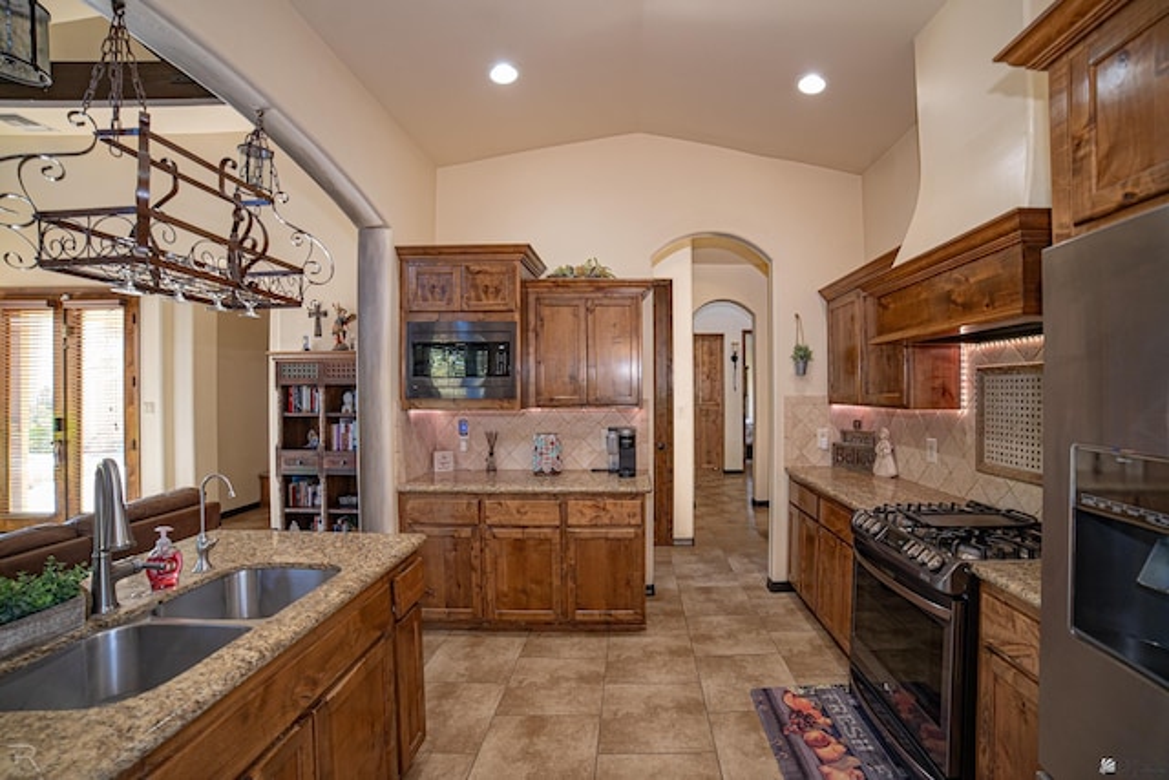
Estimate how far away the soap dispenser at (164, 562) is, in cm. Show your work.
Edge pixels: (166, 525), (162, 590)
Real size ≈ 20.7 cm
Size in the image = √((166 − 162)² + (590 − 525)²) = 65 px
Focal length ≈ 560 px
Depth = focal length × real size / size in the image = 560 × 20.7 / 65 = 178.3 cm
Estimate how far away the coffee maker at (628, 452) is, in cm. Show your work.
Edge pixels: (627, 427), (627, 477)
Real size ≈ 35.7 cm
Size in the image = 477 − 427 = 50 px
Depth = focal length × real size / size in the image = 560 × 35.7 / 50 = 399.8 cm
